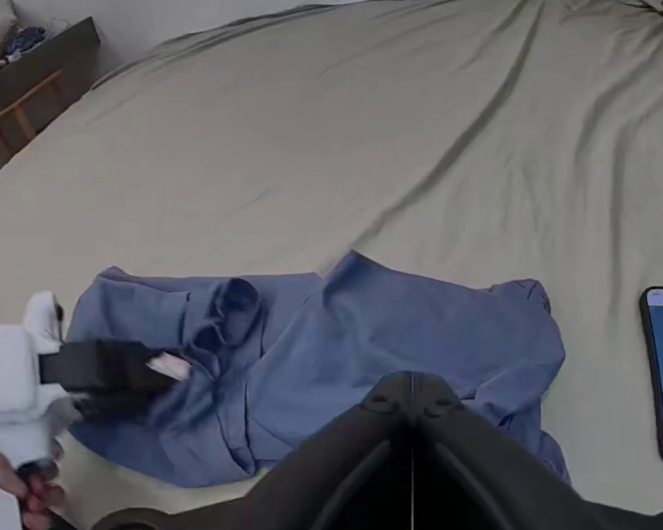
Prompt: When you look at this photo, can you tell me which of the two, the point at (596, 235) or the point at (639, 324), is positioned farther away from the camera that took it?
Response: the point at (596, 235)

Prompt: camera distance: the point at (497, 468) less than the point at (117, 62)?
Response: yes

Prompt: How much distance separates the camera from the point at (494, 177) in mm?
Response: 411 mm

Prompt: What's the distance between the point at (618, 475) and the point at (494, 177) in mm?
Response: 325 mm

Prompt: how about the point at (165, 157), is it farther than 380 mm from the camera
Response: yes

